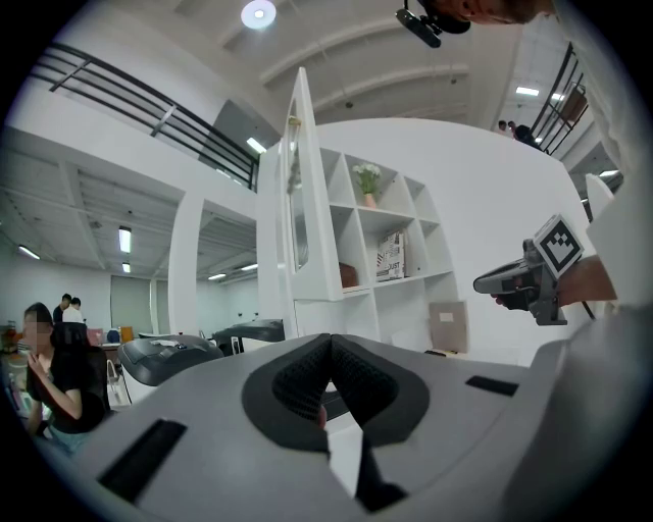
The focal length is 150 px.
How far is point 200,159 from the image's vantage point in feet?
4.887

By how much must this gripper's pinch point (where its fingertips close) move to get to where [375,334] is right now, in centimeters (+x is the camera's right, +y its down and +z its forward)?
(15.8, 22.2, 39.4)

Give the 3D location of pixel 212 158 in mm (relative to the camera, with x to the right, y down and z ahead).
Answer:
(-1624, -1389, 1630)

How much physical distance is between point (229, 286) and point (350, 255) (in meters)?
6.576

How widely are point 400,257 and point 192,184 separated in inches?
78.47

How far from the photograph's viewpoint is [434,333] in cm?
84.4

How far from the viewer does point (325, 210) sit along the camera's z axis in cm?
18.2

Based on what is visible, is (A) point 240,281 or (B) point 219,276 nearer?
(B) point 219,276

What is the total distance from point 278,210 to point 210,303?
6.730m

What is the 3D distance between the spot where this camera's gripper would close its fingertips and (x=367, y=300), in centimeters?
46.7

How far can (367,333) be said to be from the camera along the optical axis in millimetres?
541

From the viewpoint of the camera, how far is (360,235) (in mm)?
570

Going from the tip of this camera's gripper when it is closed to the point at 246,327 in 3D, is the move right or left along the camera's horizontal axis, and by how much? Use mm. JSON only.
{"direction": "left", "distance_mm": 661}

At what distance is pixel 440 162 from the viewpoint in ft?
3.421

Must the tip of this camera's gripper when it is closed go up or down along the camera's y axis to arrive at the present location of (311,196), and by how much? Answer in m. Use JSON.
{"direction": "up", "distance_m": 0.134}

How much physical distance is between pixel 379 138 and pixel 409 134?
13.05 inches

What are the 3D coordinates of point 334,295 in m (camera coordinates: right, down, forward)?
(0.005, 0.039, 0.158)

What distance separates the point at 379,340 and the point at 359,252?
326 millimetres

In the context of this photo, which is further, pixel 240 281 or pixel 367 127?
pixel 240 281

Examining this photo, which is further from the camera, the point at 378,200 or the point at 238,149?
the point at 238,149

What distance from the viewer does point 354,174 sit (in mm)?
763

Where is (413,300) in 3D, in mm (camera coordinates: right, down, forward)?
(625, 316, 1039)

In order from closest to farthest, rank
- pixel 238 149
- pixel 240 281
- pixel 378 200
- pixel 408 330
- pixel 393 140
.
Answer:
1. pixel 408 330
2. pixel 378 200
3. pixel 393 140
4. pixel 238 149
5. pixel 240 281

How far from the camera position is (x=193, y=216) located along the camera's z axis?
1217 mm

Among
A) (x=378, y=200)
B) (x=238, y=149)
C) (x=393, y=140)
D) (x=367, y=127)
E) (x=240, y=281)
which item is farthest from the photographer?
(x=240, y=281)

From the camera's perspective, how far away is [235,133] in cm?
289.8

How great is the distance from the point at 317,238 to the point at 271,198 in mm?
2097
